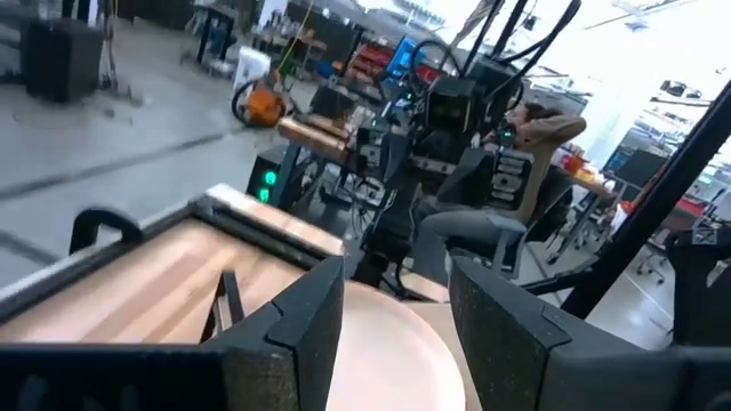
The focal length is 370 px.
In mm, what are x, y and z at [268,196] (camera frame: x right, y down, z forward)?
(-579, -68, 2162)

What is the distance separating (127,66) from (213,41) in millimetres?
1536

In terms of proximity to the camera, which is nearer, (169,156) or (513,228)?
(513,228)

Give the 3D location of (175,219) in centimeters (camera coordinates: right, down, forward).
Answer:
(-35.6, 2.1, 68.0)

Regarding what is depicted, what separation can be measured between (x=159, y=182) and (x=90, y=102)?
4.574 feet

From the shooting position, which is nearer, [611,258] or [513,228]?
[611,258]

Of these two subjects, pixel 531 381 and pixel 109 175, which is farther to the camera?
pixel 109 175

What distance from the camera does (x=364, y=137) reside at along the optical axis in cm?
41.7

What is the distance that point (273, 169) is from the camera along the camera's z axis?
7.167 ft

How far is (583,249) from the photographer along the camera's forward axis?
4.724 meters

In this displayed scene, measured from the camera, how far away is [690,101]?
4057mm

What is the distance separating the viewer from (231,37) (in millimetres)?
5490

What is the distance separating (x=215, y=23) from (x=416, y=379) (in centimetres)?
630.4

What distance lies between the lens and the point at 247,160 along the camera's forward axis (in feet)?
11.332

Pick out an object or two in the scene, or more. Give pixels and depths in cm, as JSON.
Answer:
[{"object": "pink plate", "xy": [388, 349], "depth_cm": 35.6}]

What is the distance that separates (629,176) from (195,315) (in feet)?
16.738

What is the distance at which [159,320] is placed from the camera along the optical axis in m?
0.488

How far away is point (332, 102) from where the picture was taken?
77.11 inches
